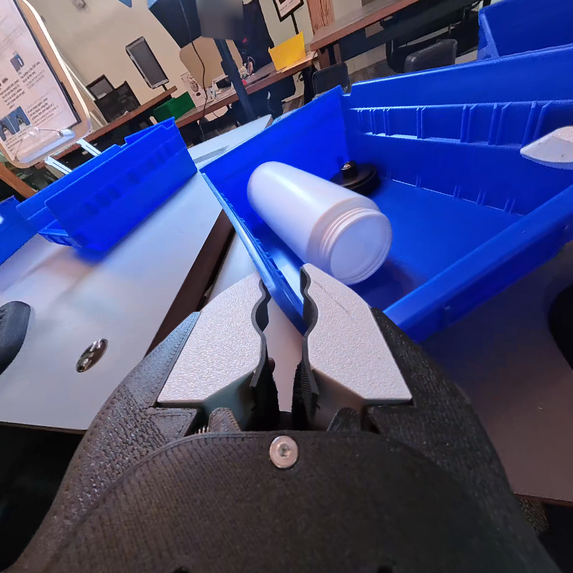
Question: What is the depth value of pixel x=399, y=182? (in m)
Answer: approx. 0.288 m

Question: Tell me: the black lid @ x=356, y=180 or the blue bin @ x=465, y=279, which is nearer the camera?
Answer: the blue bin

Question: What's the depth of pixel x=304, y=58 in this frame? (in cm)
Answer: approx. 140.4 cm

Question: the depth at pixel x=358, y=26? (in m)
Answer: approx. 1.239 m

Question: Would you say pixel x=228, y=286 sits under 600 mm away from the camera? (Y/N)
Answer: Y

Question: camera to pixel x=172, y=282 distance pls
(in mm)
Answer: approx. 278 mm

